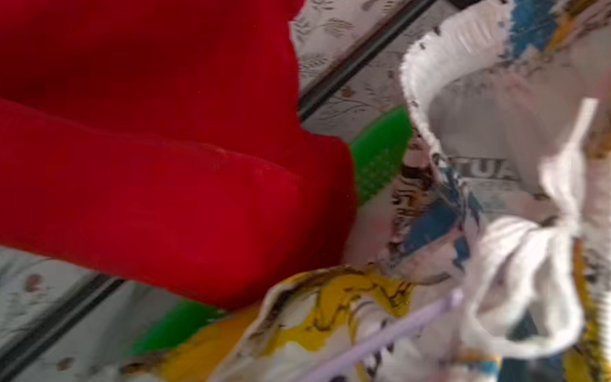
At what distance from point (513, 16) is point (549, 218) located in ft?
0.24

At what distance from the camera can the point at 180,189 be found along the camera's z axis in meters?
0.21

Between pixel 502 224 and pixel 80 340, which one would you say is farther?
pixel 80 340

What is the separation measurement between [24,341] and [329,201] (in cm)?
26.8

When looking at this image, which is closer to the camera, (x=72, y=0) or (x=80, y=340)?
(x=72, y=0)

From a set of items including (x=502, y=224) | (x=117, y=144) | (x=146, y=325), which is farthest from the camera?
(x=146, y=325)

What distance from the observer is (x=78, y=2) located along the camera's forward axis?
0.592 ft

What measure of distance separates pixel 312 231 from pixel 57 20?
6.32 inches

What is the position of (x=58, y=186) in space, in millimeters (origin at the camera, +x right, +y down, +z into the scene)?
(-71, -3, 167)

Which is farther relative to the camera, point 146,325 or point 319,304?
point 146,325

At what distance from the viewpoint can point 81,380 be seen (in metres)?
0.44

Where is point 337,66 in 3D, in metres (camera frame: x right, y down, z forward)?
(0.032, -0.114, 0.453)

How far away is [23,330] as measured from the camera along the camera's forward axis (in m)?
0.47

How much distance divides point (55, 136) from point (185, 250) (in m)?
0.07

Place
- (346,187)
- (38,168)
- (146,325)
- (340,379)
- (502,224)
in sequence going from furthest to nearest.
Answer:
1. (146,325)
2. (346,187)
3. (38,168)
4. (502,224)
5. (340,379)

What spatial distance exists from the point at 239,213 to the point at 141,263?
50 millimetres

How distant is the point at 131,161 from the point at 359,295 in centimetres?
9.7

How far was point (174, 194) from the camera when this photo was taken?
210 mm

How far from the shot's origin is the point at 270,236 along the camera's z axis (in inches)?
10.38

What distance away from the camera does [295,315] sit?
0.21 metres

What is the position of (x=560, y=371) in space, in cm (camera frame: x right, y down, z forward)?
(7.6, 5.1, 12.9)

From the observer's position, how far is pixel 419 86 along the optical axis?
17.9 cm

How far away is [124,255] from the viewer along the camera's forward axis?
198 mm
